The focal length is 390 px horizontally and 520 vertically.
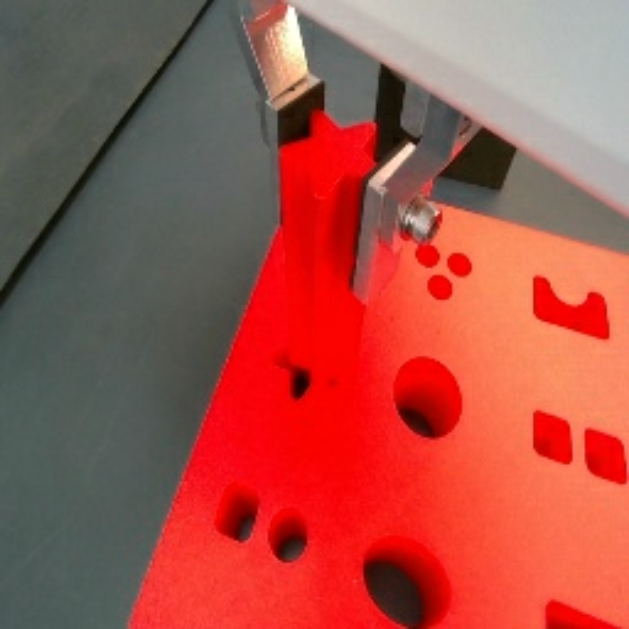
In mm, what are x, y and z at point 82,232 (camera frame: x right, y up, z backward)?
(-191, 54, -324)

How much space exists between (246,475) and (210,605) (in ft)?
0.142

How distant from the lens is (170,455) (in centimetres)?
23.9

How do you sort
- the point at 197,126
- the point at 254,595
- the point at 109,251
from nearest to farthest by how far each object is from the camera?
the point at 254,595 < the point at 109,251 < the point at 197,126

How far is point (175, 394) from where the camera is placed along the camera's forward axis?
0.257 m

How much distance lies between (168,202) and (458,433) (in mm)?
274

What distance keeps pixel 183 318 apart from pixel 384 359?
154mm

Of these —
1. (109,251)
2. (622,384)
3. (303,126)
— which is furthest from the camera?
(109,251)

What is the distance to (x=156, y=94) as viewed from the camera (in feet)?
1.351

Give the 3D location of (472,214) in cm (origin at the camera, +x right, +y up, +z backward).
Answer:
(11.1, 5.1, -25.6)

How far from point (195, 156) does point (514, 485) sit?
1.070ft

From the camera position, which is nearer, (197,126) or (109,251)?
(109,251)

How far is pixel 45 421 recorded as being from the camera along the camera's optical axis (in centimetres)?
25.0

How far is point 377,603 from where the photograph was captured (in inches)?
7.95

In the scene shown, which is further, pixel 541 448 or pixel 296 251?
pixel 541 448

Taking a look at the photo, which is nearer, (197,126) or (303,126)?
(303,126)

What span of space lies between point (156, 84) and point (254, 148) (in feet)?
0.479

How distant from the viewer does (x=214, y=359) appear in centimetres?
26.9

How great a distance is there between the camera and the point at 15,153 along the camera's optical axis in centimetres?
30.9

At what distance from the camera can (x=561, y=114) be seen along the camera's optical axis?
0.199ft

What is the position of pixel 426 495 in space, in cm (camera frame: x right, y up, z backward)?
(5.6, -6.2, -17.9)

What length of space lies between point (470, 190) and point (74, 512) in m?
0.348

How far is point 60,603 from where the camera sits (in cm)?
20.5
